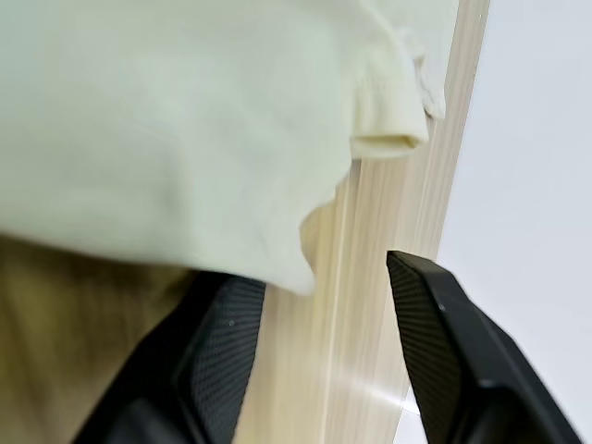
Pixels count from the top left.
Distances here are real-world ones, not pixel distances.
What's the distance between the spot at (x=83, y=187) and the spot at (x=31, y=169)? A rough figure will do. Tell me briefly.
About 1cm.
please estimate depth for the spot at (x=31, y=169)
A rough figure will do. Tell me briefly.
About 6cm from the camera.
Estimate how far from the lens the spot at (x=420, y=389) is. A rough figure will do. Tell me briefly.
Somewhere near 7cm.
How far is the spot at (x=93, y=236) from where the picture was taken? A rough figure will do. Tell me briefly.
About 6cm.
The spot at (x=449, y=281) — depth? A rough figure will do. Tell me briefly.
Looks like 7cm.
Distance from the spot at (x=449, y=281) to the spot at (x=105, y=221)? A rough figure will do. Tell me briefly.
I get 8cm.
What's the camera depth reading for the spot at (x=105, y=221)? A rough figure will do. Tell me briefly.
7cm from the camera.
